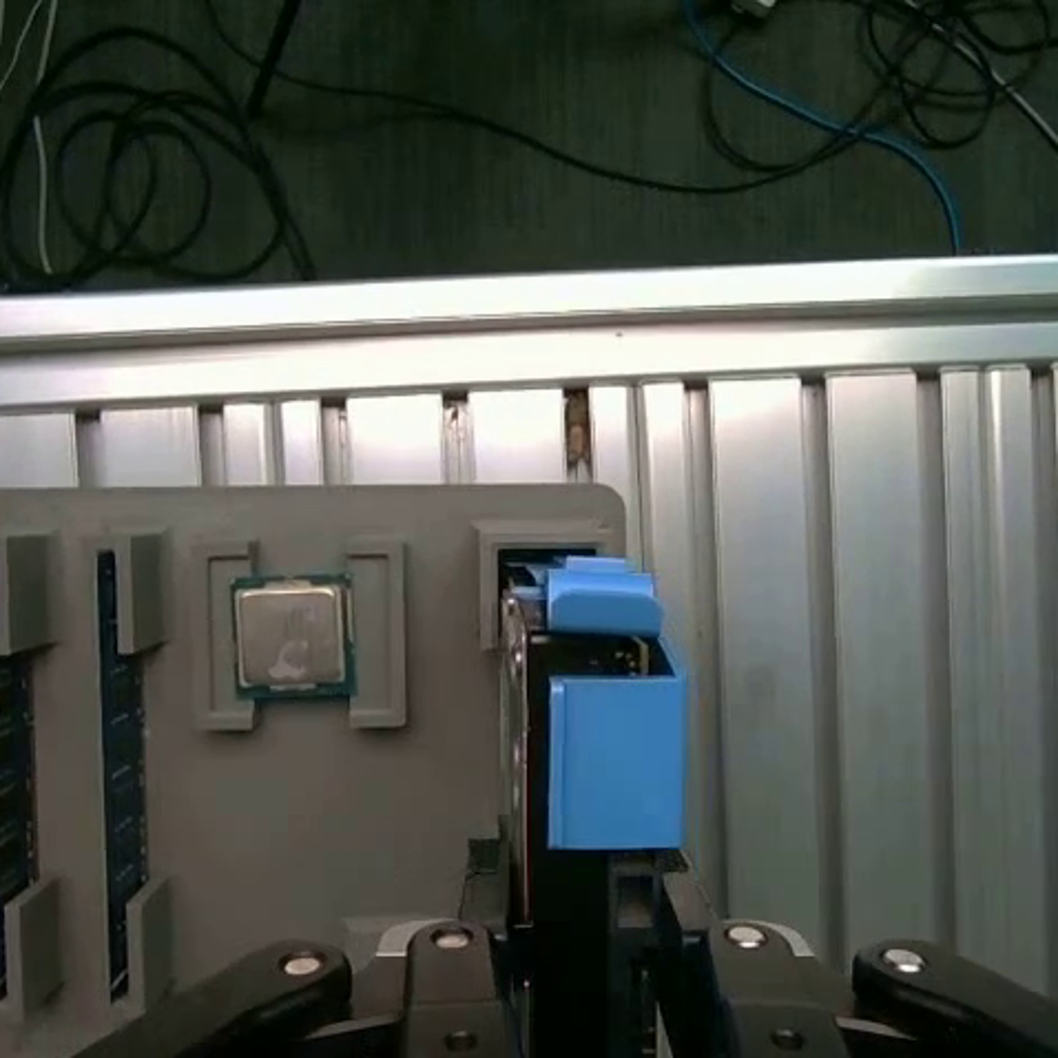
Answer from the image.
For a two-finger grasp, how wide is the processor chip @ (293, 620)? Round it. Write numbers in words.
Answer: Three centimetres.
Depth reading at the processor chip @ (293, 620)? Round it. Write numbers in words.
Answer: Twenty-seven centimetres.
